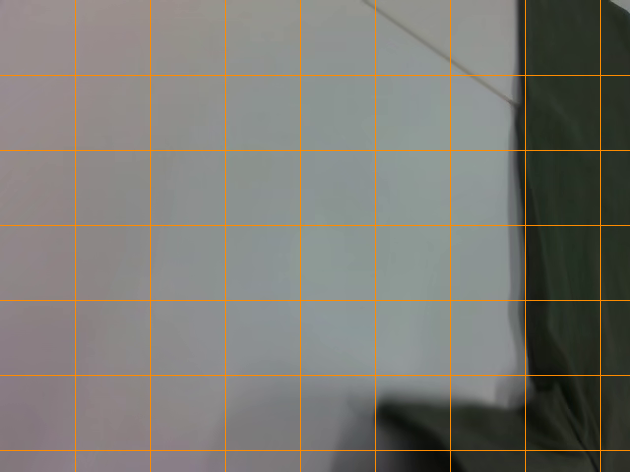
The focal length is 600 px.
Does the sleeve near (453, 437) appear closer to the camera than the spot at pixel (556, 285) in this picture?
Yes
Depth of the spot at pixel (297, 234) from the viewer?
257 millimeters
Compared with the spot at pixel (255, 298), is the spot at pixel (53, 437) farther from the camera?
No
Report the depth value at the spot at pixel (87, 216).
211 millimeters
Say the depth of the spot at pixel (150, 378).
199 millimeters
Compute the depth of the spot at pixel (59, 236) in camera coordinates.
203 millimeters
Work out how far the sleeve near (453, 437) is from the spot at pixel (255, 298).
102 millimeters
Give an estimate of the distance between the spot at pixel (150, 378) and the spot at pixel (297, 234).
89 millimeters
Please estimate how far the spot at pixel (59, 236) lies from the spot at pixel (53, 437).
65 millimeters
